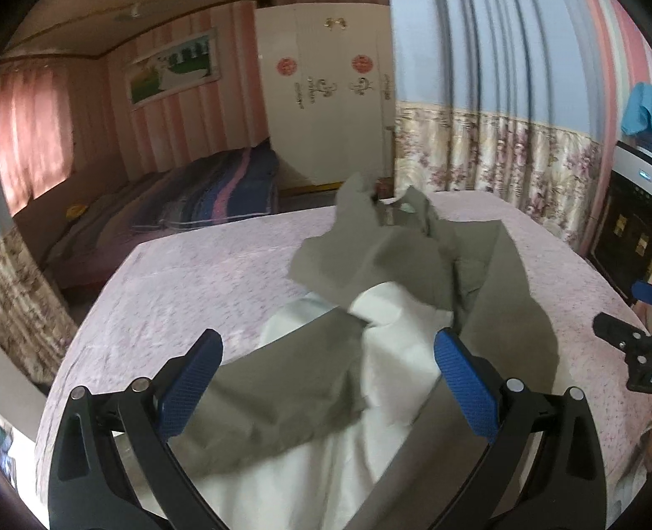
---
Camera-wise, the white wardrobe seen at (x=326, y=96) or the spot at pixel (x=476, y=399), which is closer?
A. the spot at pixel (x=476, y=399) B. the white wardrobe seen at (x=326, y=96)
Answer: A. the spot at pixel (x=476, y=399)
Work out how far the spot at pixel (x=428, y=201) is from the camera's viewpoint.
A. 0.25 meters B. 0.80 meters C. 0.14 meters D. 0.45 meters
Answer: D. 0.45 meters
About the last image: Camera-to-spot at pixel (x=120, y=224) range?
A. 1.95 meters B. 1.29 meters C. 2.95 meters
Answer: B. 1.29 meters
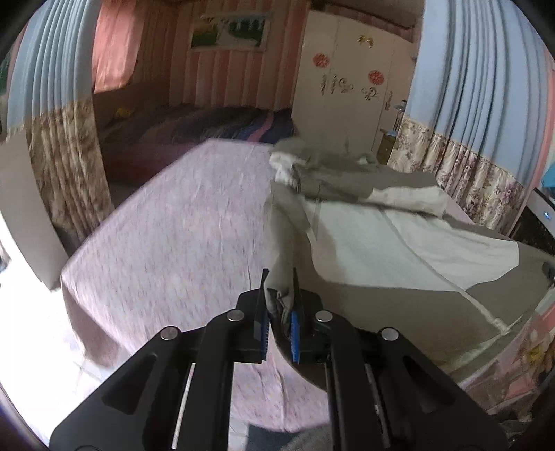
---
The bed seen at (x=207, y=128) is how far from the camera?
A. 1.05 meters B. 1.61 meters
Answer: B. 1.61 meters
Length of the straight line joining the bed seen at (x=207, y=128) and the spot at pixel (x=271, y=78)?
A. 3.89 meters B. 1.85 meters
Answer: B. 1.85 meters
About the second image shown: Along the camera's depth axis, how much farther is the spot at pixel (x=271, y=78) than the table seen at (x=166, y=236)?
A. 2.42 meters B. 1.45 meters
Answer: A. 2.42 meters
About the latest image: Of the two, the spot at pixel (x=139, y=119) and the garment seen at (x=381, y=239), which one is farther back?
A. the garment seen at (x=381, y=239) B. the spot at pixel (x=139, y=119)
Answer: B. the spot at pixel (x=139, y=119)
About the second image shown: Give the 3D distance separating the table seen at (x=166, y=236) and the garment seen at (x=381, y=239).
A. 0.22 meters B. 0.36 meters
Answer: B. 0.36 meters
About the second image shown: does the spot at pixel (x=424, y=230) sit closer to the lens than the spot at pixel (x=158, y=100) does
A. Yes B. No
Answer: A. Yes
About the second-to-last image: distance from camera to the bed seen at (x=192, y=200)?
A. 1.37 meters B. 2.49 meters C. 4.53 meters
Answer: A. 1.37 meters
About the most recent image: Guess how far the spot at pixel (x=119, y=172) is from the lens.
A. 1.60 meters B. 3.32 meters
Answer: A. 1.60 meters
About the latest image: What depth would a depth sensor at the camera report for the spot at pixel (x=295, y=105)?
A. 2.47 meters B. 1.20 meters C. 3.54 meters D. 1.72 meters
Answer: A. 2.47 meters
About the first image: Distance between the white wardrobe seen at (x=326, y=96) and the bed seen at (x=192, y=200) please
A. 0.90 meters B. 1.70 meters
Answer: B. 1.70 meters
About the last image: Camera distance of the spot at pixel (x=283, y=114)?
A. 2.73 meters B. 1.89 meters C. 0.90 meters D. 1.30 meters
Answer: A. 2.73 meters
